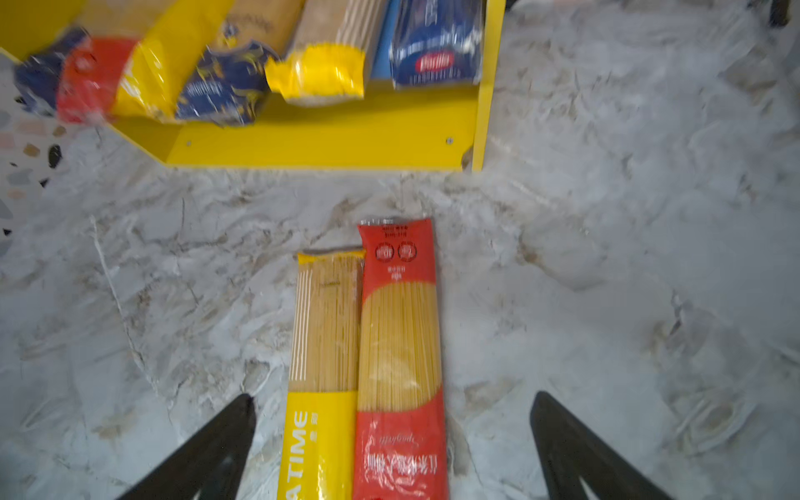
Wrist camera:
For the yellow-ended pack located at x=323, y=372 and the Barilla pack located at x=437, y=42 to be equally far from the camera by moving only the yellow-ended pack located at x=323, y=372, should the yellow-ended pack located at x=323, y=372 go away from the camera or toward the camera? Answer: Toward the camera
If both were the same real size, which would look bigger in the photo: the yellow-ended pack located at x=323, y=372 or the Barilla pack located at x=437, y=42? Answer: The Barilla pack
